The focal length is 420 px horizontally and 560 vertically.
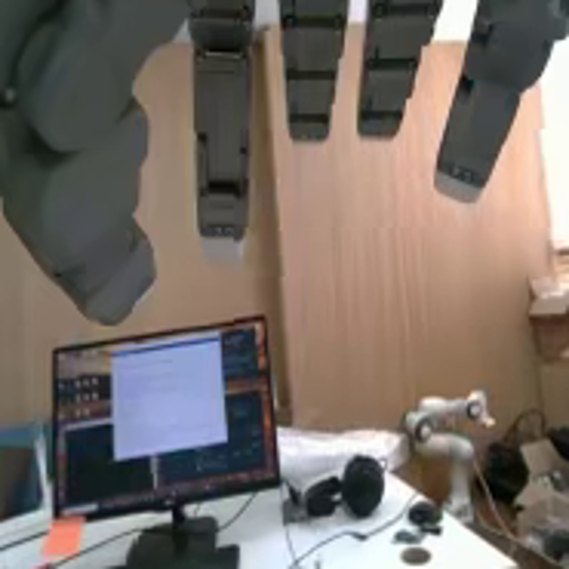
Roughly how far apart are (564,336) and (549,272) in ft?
1.522

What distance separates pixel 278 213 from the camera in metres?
2.665

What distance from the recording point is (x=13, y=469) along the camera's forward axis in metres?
2.081

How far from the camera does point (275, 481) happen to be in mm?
1026

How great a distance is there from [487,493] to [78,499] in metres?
2.673

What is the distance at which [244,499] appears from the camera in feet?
3.979

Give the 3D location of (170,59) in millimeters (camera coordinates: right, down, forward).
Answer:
(-754, -1123, 2769)

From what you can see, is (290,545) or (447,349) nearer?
(290,545)

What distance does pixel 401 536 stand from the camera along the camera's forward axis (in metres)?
0.917

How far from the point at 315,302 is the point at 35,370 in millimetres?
1669

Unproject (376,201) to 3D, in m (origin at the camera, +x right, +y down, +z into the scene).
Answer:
(0.624, -0.424, 2.842)

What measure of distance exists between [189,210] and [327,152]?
95.2 centimetres

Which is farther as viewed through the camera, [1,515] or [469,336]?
[469,336]

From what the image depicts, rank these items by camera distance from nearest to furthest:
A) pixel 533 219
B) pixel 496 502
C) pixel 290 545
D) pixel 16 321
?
pixel 290 545 → pixel 16 321 → pixel 496 502 → pixel 533 219

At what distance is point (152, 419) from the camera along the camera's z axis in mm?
1035

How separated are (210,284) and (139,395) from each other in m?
1.671

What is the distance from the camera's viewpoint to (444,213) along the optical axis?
297.5 cm

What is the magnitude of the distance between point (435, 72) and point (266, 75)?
4.155 feet

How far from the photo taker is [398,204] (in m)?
2.882

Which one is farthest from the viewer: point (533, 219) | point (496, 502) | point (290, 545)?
point (533, 219)

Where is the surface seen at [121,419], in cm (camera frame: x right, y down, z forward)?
(-39.7, 24.8, 103.1)

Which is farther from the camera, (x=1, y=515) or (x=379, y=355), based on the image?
(x=379, y=355)

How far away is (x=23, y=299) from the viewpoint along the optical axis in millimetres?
2444
